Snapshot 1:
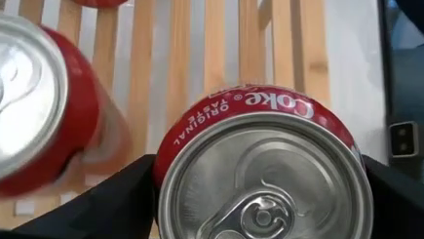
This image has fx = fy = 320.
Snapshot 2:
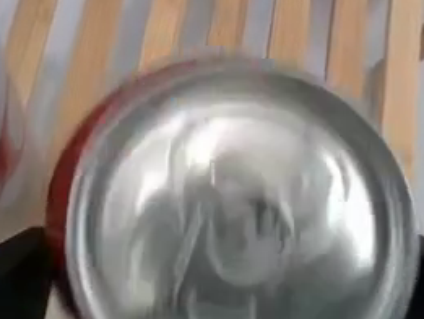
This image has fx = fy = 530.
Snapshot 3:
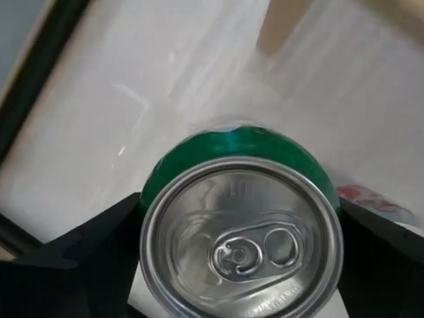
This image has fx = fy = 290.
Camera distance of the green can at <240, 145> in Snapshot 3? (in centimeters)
7.9
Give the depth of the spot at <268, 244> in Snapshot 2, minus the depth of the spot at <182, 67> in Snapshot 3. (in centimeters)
-19.0
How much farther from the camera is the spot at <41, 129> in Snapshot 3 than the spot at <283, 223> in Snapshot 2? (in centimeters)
20.9
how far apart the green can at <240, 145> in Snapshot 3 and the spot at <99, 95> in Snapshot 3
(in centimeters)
24.4
